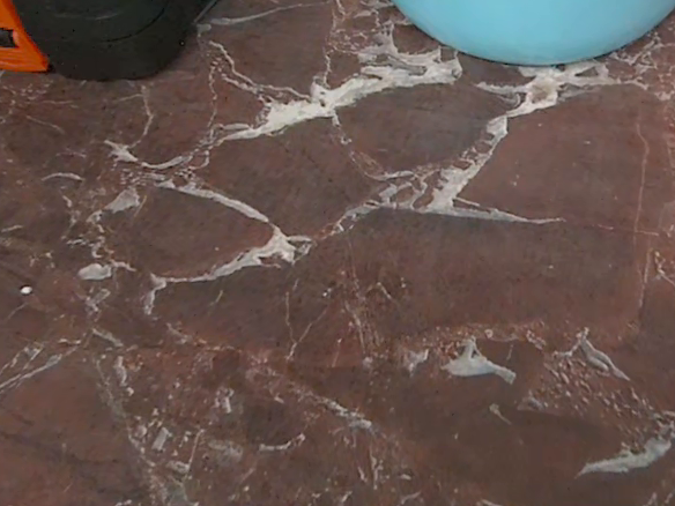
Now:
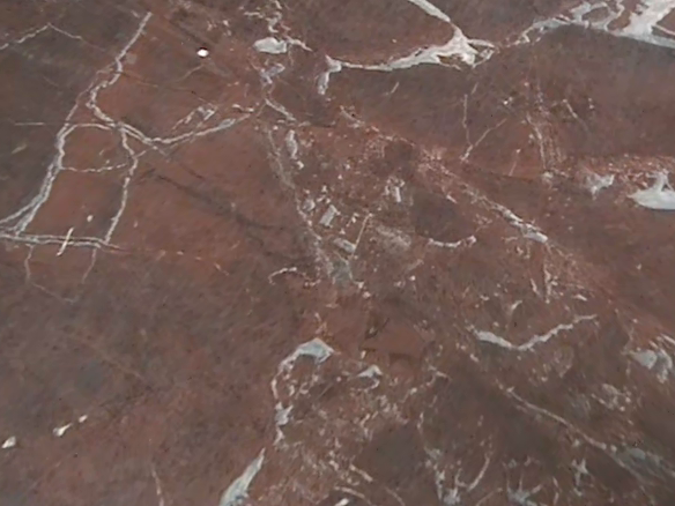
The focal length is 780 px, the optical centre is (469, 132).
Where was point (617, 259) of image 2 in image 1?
[436, 432]
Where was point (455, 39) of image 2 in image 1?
[275, 238]
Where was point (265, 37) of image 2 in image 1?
[89, 264]
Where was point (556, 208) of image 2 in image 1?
[377, 391]
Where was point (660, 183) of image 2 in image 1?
[469, 350]
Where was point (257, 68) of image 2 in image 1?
[82, 298]
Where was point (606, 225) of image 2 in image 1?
[423, 400]
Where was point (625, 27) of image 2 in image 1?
[429, 203]
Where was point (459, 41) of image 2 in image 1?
[278, 239]
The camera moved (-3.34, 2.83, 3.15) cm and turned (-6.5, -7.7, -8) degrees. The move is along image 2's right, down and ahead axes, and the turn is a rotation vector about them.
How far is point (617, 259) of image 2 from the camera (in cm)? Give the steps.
Match in image 1: (436, 432)
Lens distortion: small, but non-square pixels can throw off triangulation
Depth by eye ≈ 25.0 cm
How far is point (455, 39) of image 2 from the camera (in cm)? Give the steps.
Match in image 1: (275, 238)
Lens distortion: small, but non-square pixels can throw off triangulation
Depth by eye ≈ 29.8 cm
